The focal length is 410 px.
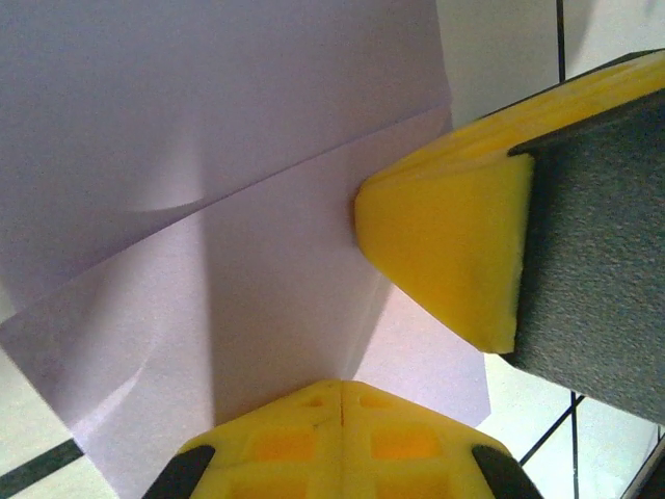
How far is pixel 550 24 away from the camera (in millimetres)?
121

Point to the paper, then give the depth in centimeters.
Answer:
(208, 125), 7.0 centimeters

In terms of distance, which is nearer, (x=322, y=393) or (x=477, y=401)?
(x=322, y=393)

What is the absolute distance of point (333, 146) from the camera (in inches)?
3.35

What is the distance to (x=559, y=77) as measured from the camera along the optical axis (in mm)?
128

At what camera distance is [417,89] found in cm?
9.5

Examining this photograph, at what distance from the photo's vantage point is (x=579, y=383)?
64mm

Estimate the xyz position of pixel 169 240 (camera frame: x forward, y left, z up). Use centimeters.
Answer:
(6.9, 2.7, 0.2)

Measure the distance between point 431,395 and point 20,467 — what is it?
94 mm

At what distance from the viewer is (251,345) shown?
8.1 cm

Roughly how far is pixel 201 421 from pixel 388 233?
0.051 m

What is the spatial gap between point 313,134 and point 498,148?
35 mm

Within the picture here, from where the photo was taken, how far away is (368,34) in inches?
3.35

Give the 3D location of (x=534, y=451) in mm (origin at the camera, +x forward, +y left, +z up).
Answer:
(160, -80, -78)

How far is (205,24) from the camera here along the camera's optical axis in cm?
6.7

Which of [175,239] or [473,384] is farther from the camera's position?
[473,384]

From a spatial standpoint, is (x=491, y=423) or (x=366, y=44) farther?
(x=491, y=423)

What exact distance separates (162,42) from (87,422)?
2.45 inches
